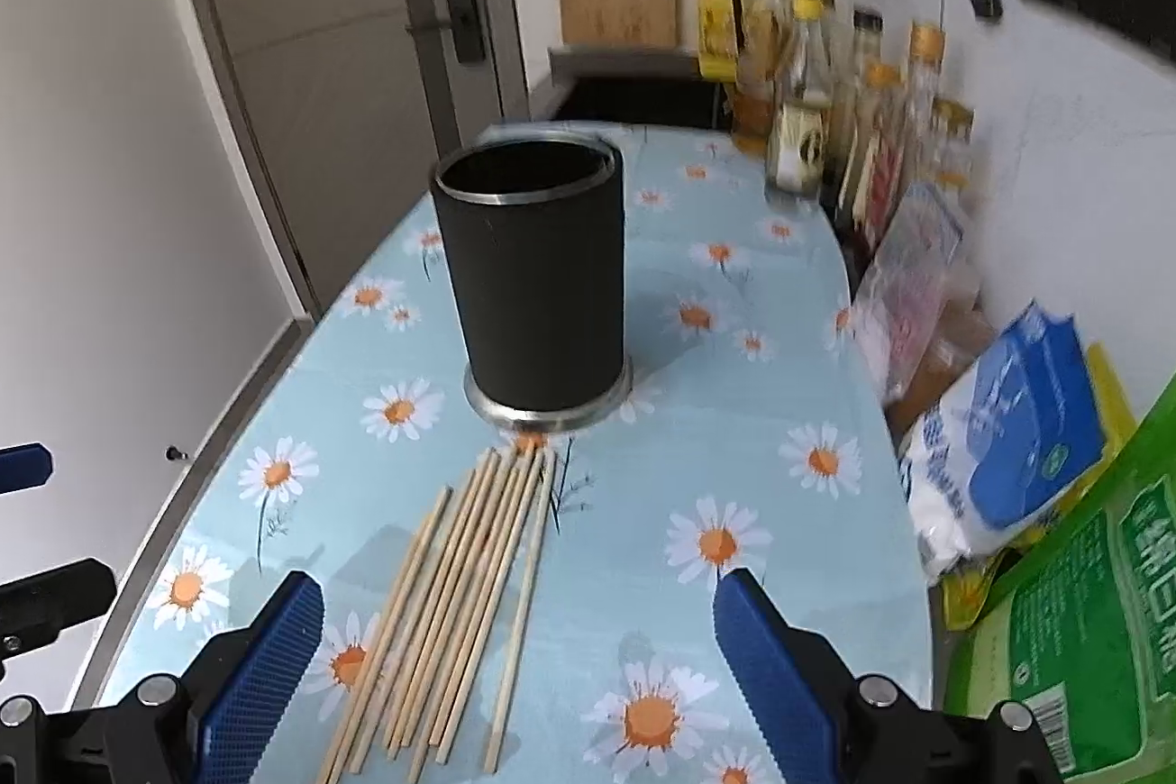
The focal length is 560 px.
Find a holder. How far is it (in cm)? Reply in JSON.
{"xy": [535, 296], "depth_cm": 29.1}
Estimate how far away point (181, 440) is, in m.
1.513
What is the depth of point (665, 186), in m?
0.587
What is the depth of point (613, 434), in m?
0.356
